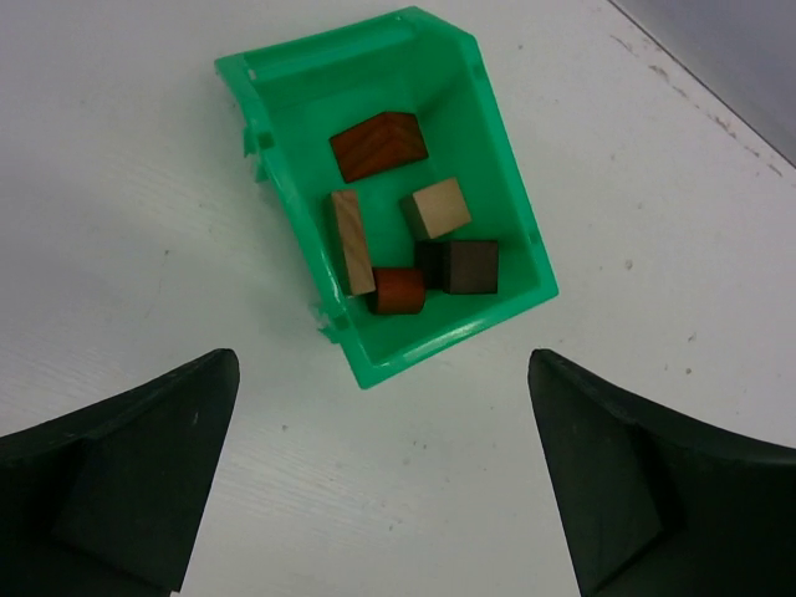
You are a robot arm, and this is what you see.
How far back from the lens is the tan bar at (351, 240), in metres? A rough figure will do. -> Maybe 0.28 metres.
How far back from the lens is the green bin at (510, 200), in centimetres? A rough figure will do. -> Depth: 27 centimetres.
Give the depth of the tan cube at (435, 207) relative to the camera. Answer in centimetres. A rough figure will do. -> Around 30 centimetres.
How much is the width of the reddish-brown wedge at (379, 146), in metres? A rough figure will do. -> That'd be about 0.03 metres.
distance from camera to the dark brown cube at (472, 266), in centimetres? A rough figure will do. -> Close to 27 centimetres.
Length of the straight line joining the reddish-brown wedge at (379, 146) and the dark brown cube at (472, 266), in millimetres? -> It comes to 94 millimetres.
